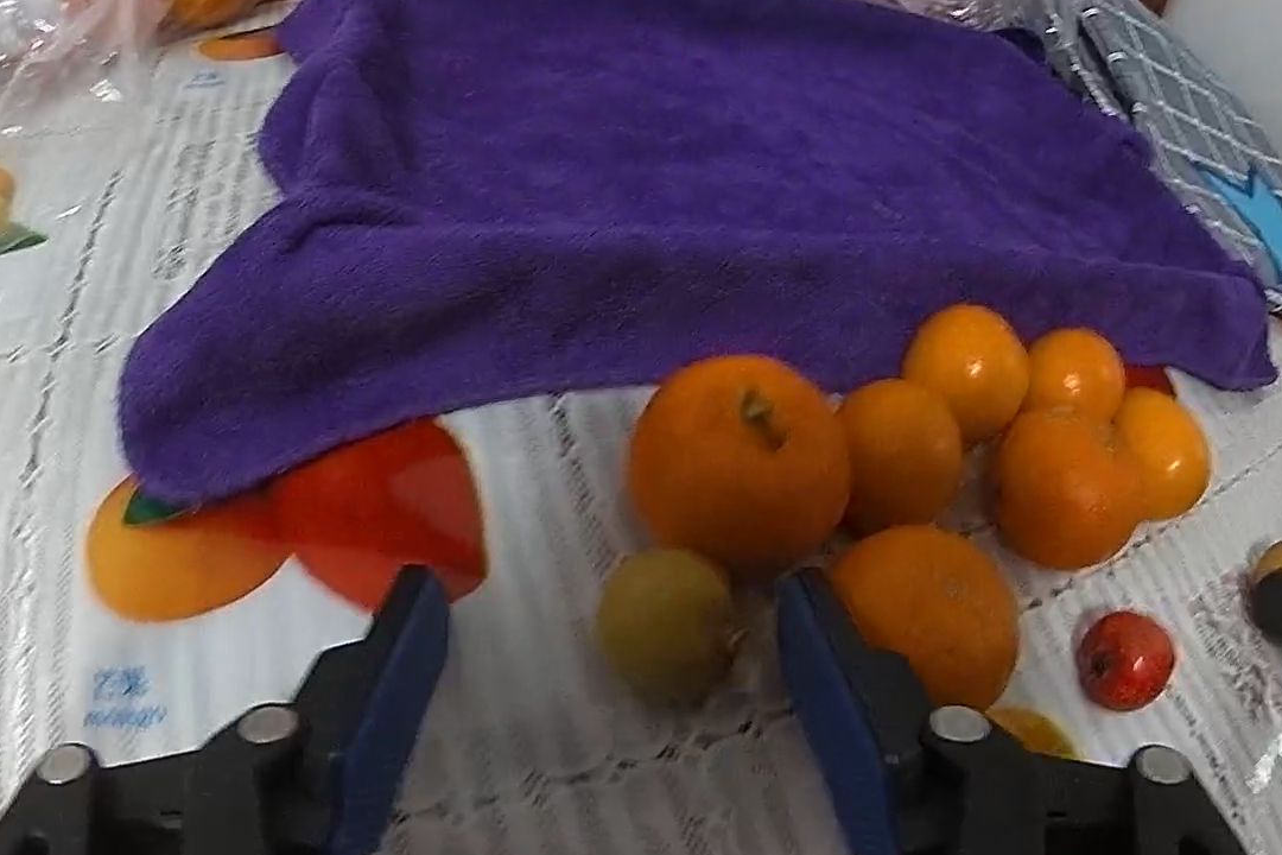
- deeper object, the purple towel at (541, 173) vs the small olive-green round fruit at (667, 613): The purple towel.
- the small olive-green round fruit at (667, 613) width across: 0.023 metres.
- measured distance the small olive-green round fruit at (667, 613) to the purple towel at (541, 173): 0.144 metres.
